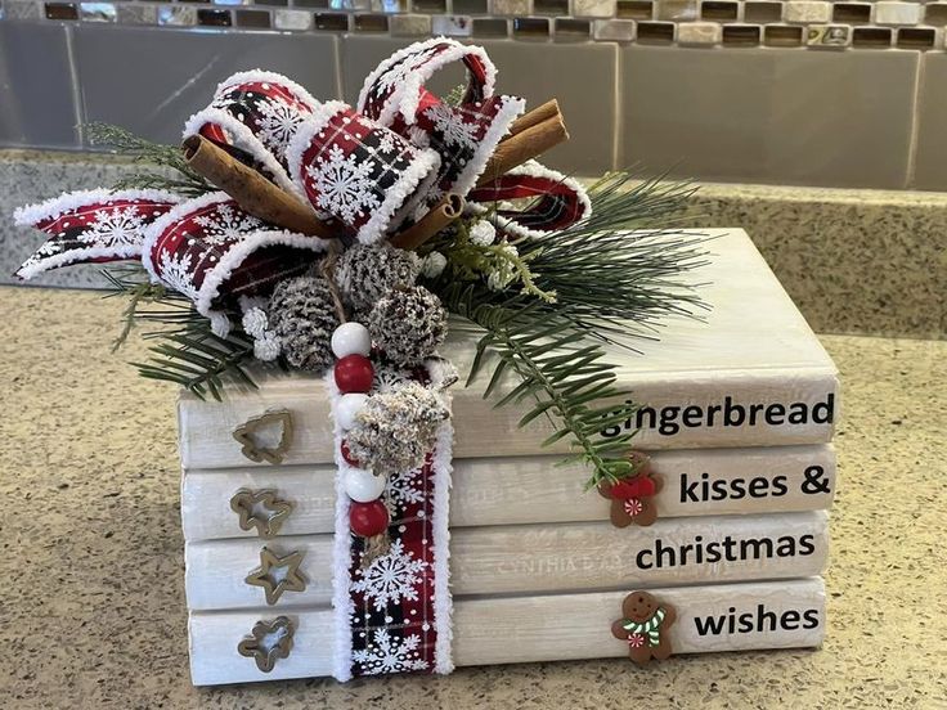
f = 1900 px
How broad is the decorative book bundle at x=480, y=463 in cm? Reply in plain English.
The real-world width of the decorative book bundle at x=480, y=463 is close to 31.8 cm.
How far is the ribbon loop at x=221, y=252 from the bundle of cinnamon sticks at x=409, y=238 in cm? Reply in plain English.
The bundle of cinnamon sticks at x=409, y=238 lies at a distance from the ribbon loop at x=221, y=252 of about 6.9 cm.
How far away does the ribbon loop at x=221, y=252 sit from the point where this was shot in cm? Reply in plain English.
The camera is separated from the ribbon loop at x=221, y=252 by 69.0 cm.
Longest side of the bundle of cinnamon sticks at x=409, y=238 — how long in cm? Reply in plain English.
The physical length of the bundle of cinnamon sticks at x=409, y=238 comes to roughly 13.7 cm.
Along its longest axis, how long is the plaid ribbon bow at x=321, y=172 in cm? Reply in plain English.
A ruler laid along the plaid ribbon bow at x=321, y=172 would read about 19.3 cm.
